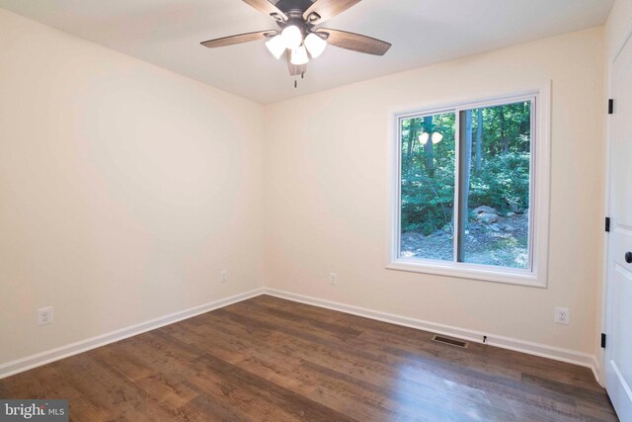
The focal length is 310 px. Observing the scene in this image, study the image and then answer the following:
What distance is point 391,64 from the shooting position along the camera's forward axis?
9.43ft

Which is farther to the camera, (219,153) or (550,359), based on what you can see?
(219,153)

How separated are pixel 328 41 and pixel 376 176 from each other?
1542 mm

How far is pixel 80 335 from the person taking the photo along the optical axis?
248cm

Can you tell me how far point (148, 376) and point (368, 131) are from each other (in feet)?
9.33

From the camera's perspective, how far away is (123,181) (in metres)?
2.74

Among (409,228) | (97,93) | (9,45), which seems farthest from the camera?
(409,228)

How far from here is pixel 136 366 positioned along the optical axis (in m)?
2.27

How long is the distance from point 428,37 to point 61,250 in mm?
3280

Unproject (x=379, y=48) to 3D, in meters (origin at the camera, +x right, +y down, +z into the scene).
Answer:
(0.42, -1.06, 2.01)

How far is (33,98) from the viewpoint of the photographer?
223 centimetres

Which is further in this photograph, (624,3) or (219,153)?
(219,153)

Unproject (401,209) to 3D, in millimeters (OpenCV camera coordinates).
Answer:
(895, -21, 3234)

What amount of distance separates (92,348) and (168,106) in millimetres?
2253

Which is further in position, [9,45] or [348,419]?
[9,45]

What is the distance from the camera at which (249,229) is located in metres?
3.96

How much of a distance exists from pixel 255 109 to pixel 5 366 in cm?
332

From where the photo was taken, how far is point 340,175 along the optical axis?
11.4 ft

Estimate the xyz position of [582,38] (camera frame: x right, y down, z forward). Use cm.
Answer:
(195, -127, 226)

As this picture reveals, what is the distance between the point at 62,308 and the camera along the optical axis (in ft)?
7.85

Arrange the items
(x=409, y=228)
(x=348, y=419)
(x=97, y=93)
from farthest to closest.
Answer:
(x=409, y=228)
(x=97, y=93)
(x=348, y=419)

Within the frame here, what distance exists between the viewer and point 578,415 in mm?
1753

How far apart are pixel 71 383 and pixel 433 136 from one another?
3.50m
